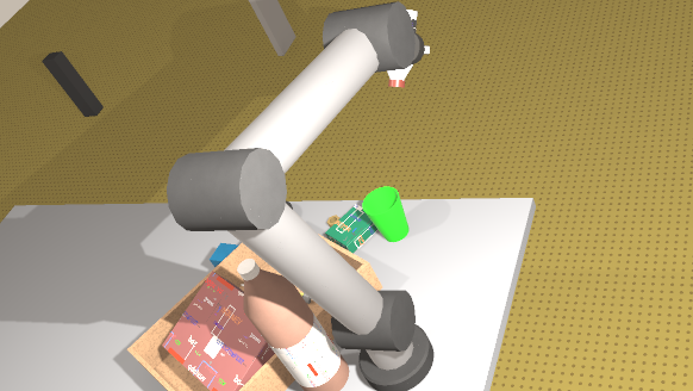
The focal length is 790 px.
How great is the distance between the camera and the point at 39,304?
1.886 meters

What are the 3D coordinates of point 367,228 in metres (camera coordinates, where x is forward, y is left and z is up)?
(1.598, -0.043, -0.066)

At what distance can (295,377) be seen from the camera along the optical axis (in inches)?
52.81

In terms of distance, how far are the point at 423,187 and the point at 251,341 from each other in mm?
1654

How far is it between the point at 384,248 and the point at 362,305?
399mm

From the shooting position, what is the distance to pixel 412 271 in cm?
150.1

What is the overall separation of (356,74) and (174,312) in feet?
2.372

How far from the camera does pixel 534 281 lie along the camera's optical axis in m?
2.458

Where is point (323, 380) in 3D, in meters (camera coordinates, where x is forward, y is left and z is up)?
(1.339, 0.039, -0.312)

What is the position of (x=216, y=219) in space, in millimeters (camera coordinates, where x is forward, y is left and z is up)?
(927, 151, -28)

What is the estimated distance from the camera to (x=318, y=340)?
4.269ft

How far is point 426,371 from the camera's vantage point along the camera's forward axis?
131.5 cm

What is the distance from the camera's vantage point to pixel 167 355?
159.4 centimetres

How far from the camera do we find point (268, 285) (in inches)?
48.03

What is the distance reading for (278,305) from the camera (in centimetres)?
122.4
